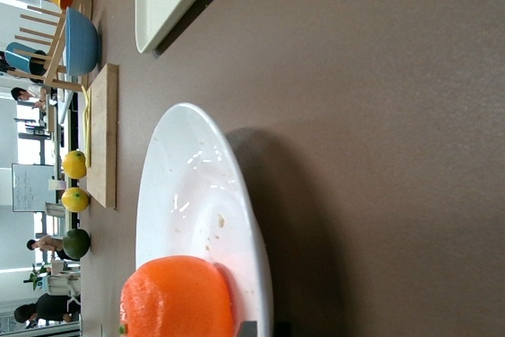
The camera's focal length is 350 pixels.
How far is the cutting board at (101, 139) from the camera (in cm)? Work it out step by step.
Real size: about 24.1 cm
Opposite edges: (101, 204), (103, 67)
Size in pixels = sqrt((103 - 101)^2 + (204 - 67)^2) = 137 px
Depth = focal length * real size / size in pixels = 350 * 24.1 / 137 = 61.6 cm
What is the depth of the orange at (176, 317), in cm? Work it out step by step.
Real size: about 6.2 cm
Opposite edges: (120, 317), (231, 317)
Size in pixels = 231 - 120 = 111 px
Depth = focal length * real size / size in pixels = 350 * 6.2 / 111 = 19.5 cm
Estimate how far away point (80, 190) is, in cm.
95.7
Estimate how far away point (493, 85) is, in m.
0.097
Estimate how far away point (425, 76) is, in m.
0.115
